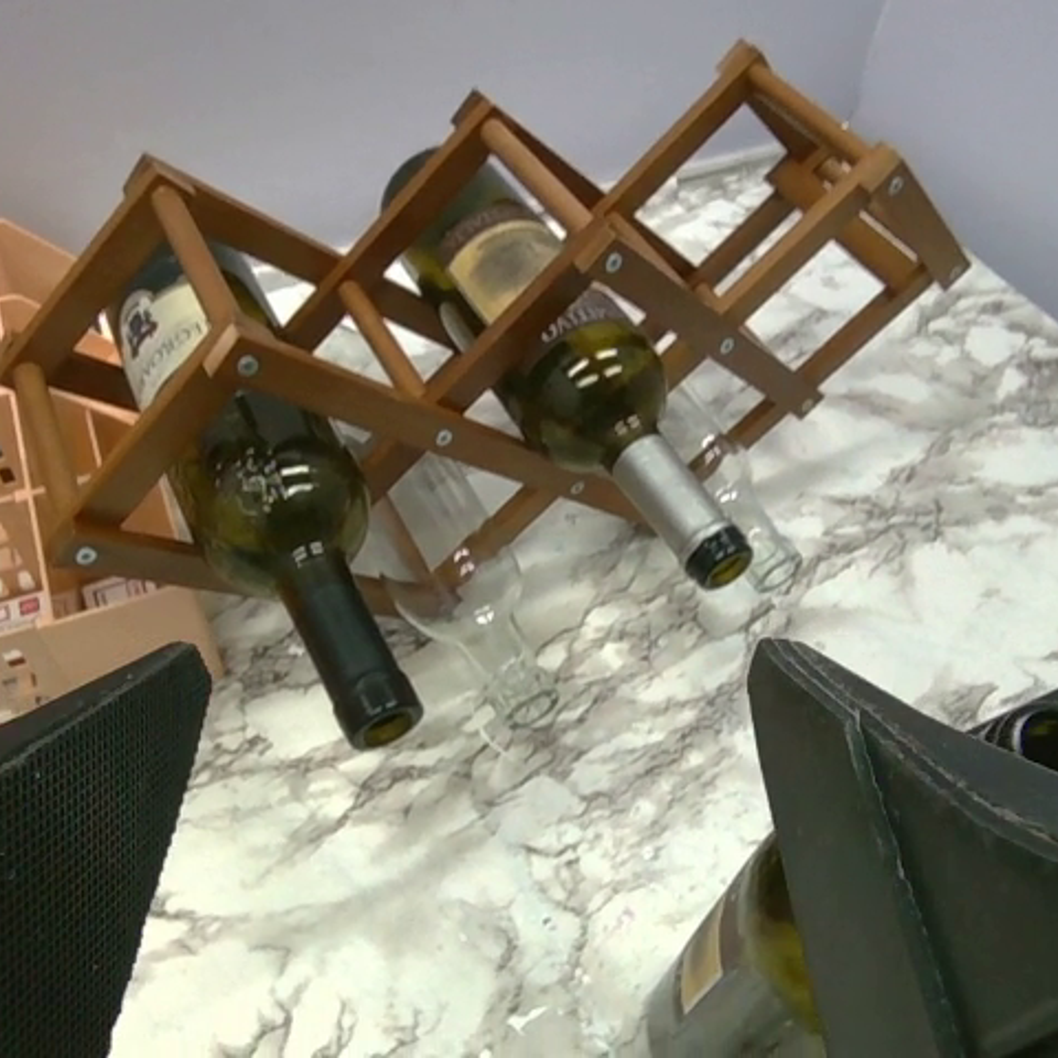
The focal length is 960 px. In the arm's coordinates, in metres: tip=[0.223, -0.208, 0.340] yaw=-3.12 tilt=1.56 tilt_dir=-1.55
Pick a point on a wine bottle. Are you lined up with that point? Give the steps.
Wine bottle: pixel (270, 490)
Where the gripper would land if it went straight down: below the picture
Error right in the picture ≈ -0.077 m
Error up in the picture ≈ 0.172 m
Picture right, in the arm's axes = (cos(yaw), sin(yaw)) = (cos(-3.12), sin(-3.12)) = (-1.000, -0.022)
Picture up, in the arm's axes = (-sin(yaw), cos(yaw)) = (0.022, -1.000)
Move = error right * picture right + error up * picture up = -0.077 * (-1.000, -0.022) + 0.172 * (0.022, -1.000) = (0.081, -0.170) m
Target = tip + move = (0.223, -0.208) + (0.081, -0.170) = (0.304, -0.378) m
Length of the move = sqrt(0.081^2 + (-0.170)^2) = 0.188 m
Lined up (within 0.02 m)? 0.188 >= 0.02, so no
